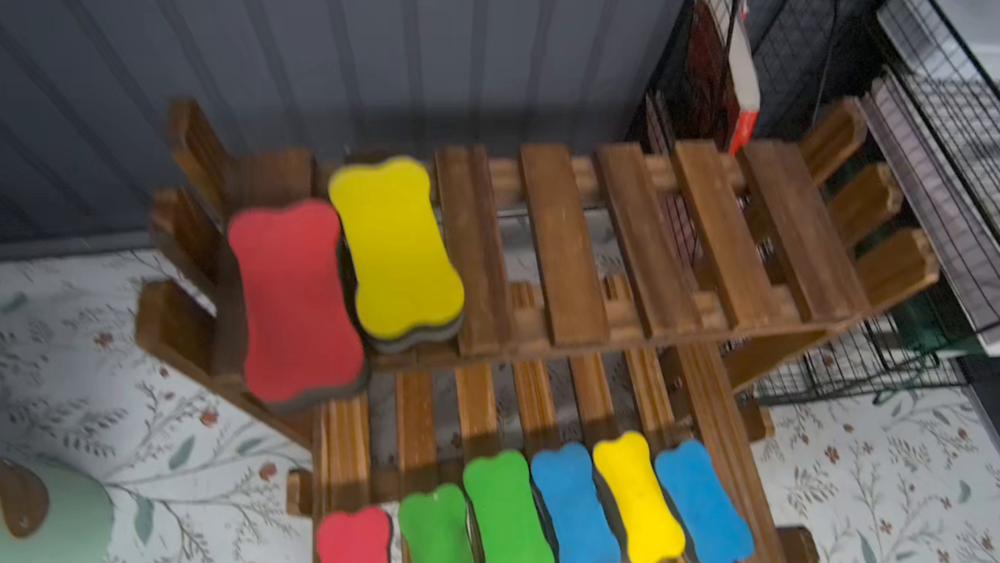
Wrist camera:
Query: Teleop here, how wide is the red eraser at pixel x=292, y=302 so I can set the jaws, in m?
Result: 0.03 m
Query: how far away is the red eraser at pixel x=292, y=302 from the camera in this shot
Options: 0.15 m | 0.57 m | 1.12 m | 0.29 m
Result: 0.15 m
